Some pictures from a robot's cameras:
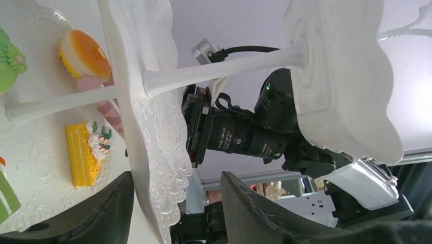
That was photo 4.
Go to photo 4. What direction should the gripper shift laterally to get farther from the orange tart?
right

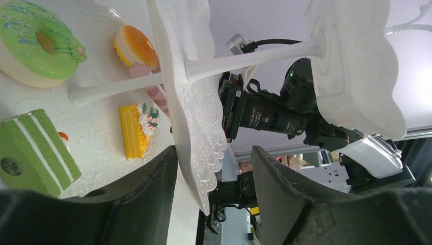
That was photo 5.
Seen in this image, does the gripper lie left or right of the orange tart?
right

